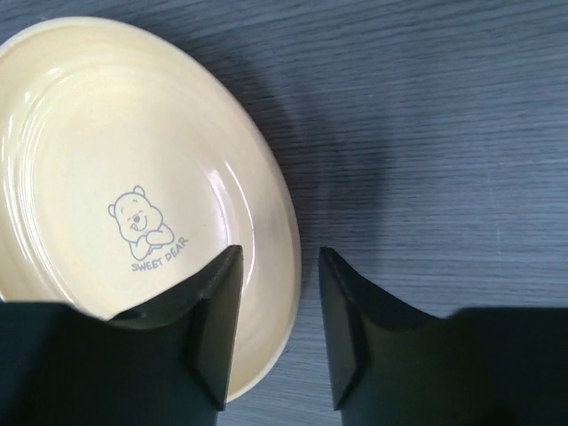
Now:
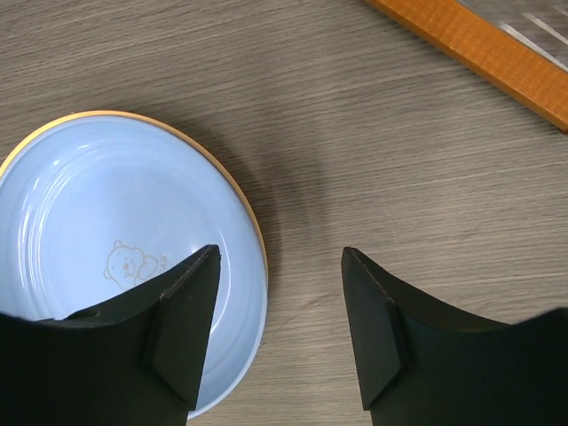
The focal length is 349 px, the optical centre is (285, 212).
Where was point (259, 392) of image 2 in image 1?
[278, 404]
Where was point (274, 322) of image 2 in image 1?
[303, 328]
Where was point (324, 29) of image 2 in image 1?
out of view
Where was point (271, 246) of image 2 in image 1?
[307, 230]
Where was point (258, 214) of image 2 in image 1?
[293, 184]
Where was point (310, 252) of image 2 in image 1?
[362, 246]
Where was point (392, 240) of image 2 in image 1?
[494, 245]
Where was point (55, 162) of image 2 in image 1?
[28, 92]
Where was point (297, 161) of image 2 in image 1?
[358, 110]
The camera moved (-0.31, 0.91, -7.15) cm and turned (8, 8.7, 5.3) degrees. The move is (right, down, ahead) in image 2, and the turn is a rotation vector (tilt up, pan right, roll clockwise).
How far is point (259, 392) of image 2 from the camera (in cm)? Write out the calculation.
Same point in image 1: (278, 404)
Lens distortion: small
With the camera's turn undone = (278, 404) rotated by (-8, -8.7, -5.3) degrees = (243, 478)
Parallax in y = 478 - 392 = 86 px
Pixels from centre = 478 - 212 = 266 px
Depth = (focal length * move down - pixels from centre * move ahead) / parallax = (349 * 0.91 - 266 * (-7.15)) / 86 = (317.59 - (-1901.9)) / 86 = 2219.49 / 86 = 25.8 cm
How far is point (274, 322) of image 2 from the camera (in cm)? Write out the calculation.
Same point in image 1: (303, 328)
Lens distortion: small
With the camera's turn undone = (303, 328) rotated by (-8, -8.7, -5.3) degrees = (263, 386)
Parallax in y = 386 - 322 = 64 px
Pixels from centre = 386 - 212 = 174 px
Depth = (focal length * move down - pixels from centre * move ahead) / parallax = (349 * 0.91 - 174 * (-7.15)) / 64 = (317.59 - (-1244.1)) / 64 = 1561.69 / 64 = 24.4 cm
